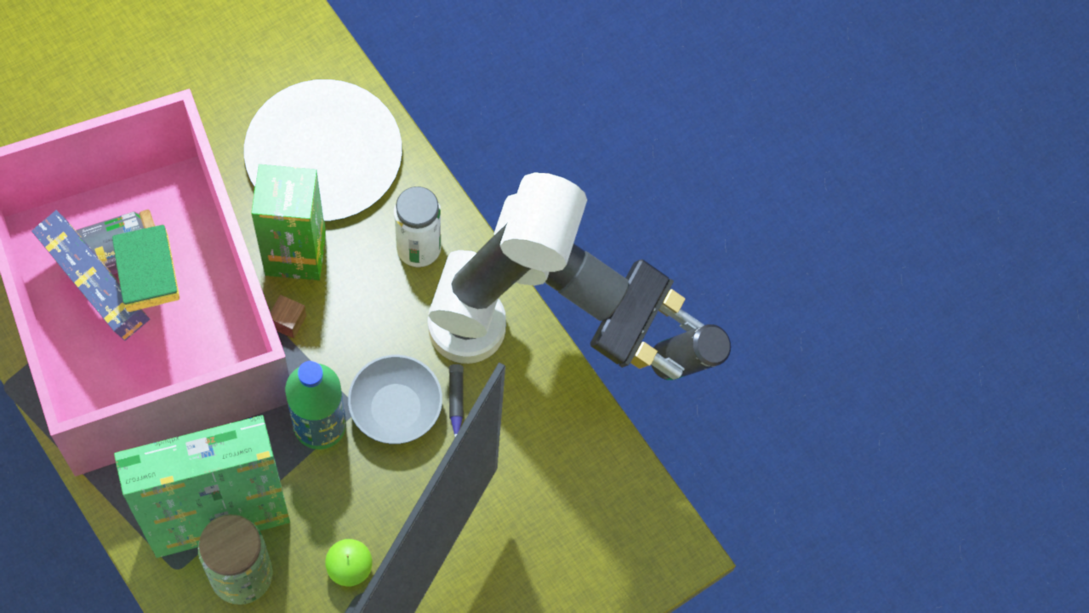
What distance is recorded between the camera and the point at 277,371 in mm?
2523

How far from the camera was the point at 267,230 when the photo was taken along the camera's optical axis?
2.565 m

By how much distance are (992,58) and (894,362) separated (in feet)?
2.059

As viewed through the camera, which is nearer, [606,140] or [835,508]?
[835,508]

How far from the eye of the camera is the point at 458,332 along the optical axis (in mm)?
2594

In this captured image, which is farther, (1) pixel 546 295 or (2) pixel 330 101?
(1) pixel 546 295

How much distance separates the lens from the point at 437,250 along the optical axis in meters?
2.705

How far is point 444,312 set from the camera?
2542mm

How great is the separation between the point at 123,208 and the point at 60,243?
0.160 m

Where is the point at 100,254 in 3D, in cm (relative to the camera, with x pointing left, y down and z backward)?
(58.8, -6.8, -263.5)

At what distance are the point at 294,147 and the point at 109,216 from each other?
0.272m

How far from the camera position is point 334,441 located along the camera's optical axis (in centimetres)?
261.2

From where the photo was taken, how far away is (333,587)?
2.552 metres

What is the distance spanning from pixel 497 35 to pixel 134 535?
52.90 inches

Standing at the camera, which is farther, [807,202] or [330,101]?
[807,202]

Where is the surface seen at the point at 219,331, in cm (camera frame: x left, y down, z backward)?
(43.6, 3.4, -267.2)

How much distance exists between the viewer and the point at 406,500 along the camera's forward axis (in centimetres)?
259.9
